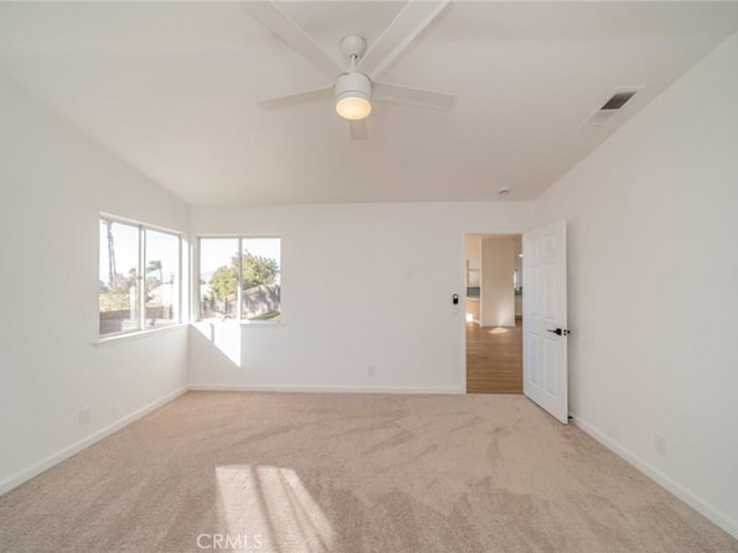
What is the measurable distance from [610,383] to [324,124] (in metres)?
3.36

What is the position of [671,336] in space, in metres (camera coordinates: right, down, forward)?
(2.11, 0.42, 2.23)

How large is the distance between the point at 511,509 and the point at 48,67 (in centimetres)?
423

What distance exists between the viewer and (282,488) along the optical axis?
2221 mm

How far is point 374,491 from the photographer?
2193 millimetres

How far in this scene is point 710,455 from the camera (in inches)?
77.6

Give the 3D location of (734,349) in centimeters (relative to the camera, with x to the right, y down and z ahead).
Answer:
(210, 42, 184)

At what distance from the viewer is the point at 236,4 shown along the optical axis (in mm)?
1650

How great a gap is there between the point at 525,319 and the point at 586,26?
126 inches

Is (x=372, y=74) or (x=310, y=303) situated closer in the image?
(x=372, y=74)

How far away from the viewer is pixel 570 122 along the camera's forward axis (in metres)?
2.61

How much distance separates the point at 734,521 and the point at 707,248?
158 cm

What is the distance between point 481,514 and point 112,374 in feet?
11.3

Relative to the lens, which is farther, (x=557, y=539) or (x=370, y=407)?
(x=370, y=407)

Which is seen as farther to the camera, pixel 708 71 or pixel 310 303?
pixel 310 303

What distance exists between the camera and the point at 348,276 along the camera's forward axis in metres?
4.33

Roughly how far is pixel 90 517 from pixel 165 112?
9.43ft

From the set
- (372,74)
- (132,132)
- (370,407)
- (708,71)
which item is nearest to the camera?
(372,74)

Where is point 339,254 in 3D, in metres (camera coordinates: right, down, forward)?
(-0.41, -0.30, 4.35)

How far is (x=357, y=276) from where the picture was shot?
14.2 feet

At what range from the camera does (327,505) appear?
206cm

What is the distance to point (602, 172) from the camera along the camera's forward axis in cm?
291

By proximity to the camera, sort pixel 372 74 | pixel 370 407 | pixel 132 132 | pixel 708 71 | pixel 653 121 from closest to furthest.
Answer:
1. pixel 372 74
2. pixel 708 71
3. pixel 653 121
4. pixel 132 132
5. pixel 370 407
